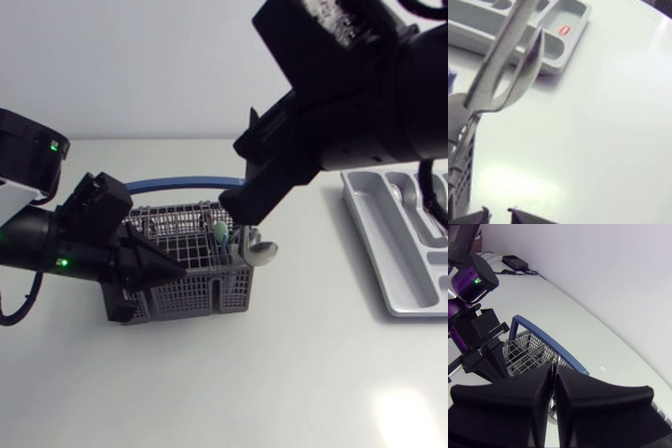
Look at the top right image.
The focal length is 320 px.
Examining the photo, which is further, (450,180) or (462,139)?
(462,139)

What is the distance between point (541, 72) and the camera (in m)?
0.46

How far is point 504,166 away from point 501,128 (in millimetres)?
55

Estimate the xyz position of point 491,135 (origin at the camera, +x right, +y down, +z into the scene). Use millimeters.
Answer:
(-78, 27, 354)

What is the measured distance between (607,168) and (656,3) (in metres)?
2.09

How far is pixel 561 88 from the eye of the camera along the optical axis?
453 millimetres

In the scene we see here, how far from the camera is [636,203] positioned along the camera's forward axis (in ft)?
1.10

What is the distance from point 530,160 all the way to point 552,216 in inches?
2.78

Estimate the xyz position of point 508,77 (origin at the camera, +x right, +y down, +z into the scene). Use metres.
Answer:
(-0.072, -0.050, 0.441)

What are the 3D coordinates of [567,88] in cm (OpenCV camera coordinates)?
(1.1, -3.4, 45.6)

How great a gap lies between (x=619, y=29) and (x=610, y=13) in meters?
0.09

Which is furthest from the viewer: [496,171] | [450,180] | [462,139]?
[496,171]

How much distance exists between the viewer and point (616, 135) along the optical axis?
1.337 feet

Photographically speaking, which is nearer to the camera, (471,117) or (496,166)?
(471,117)

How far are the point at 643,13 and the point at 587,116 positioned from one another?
0.49 m

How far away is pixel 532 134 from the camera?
1.219 feet

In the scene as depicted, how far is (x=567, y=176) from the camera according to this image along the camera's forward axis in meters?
0.34

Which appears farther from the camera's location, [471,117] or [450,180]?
[471,117]

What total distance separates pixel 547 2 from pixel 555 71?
22.5 centimetres

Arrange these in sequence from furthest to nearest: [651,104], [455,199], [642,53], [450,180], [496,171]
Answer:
[642,53] → [651,104] → [496,171] → [455,199] → [450,180]

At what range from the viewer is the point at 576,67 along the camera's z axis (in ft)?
1.66

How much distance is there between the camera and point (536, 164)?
33.9cm

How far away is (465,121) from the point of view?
190 mm
